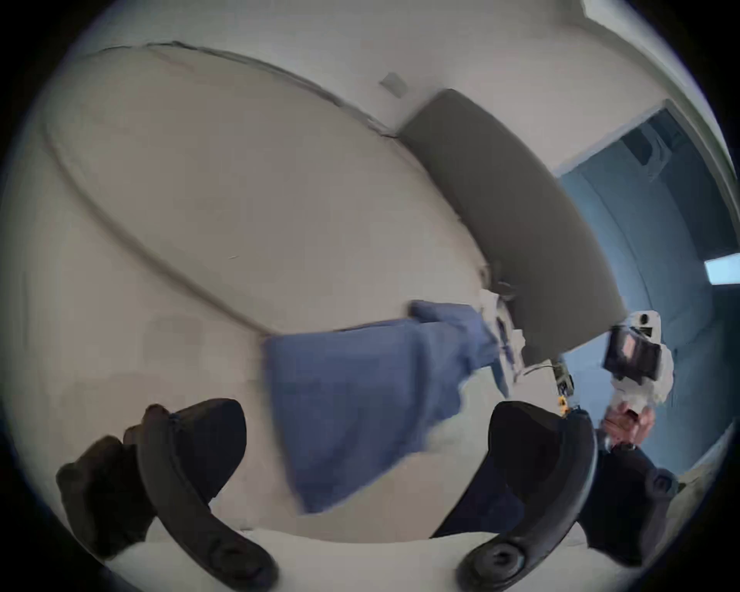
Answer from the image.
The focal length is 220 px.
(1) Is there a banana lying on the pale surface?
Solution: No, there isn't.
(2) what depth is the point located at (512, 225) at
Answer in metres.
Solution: Around 0.769 m.
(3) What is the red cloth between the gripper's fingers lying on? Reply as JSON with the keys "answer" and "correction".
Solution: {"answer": "a pale, flat surface", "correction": "the cloth is blue, not red"}
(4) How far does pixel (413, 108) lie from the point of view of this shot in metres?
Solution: It's roughly 1.018 m from the lens.
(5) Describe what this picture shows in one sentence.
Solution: A wide-angle view from a gripper with two dark fingers shows a blue cloth on a pale surface, with a grey panel and part of a white robot in the background.
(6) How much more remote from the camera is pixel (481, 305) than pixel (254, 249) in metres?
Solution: 0.384 m, approximately.
